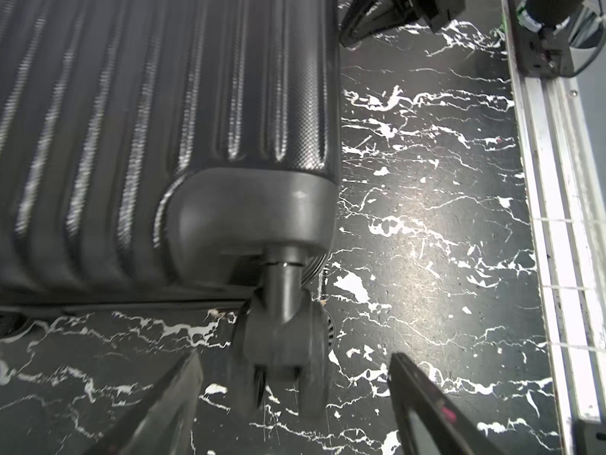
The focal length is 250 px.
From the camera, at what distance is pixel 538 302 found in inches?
11.99

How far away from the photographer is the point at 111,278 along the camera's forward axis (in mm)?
108

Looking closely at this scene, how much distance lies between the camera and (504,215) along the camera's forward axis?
327 mm

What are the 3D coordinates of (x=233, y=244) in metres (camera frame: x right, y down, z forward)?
(-0.029, 0.007, 0.107)

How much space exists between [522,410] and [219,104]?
396mm

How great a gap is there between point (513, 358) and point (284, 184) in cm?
34.1

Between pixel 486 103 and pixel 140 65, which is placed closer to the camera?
pixel 140 65

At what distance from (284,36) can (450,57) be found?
374 mm

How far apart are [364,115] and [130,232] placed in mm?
330

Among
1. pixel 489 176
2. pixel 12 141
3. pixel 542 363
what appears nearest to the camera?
pixel 12 141

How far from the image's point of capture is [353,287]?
0.993 ft

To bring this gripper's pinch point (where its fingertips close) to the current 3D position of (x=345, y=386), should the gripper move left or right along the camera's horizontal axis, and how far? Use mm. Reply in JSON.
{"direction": "right", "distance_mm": 47}

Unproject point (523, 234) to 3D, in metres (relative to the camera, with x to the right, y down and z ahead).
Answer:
(0.274, 0.008, 0.322)

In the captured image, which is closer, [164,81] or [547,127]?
[164,81]

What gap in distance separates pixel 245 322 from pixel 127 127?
9.7 centimetres

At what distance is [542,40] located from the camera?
0.374m

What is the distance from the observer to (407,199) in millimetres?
328

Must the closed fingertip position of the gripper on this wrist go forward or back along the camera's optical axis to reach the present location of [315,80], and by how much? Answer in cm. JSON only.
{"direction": "forward", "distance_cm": 2.2}

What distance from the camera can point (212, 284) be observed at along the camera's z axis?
12.7 centimetres

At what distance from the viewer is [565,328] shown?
0.299 m

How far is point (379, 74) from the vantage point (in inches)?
14.49

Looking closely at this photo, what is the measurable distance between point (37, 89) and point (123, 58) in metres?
0.041

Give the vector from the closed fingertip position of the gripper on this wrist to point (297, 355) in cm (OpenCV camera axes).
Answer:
(-0.1, 0.4, 1.6)

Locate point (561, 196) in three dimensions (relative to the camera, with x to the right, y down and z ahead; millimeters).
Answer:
(334, -37, 335)

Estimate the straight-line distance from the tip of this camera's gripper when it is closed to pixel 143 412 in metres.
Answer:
0.050

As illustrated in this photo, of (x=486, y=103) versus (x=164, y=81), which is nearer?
(x=164, y=81)

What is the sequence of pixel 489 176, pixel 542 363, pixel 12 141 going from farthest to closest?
pixel 489 176 > pixel 542 363 > pixel 12 141
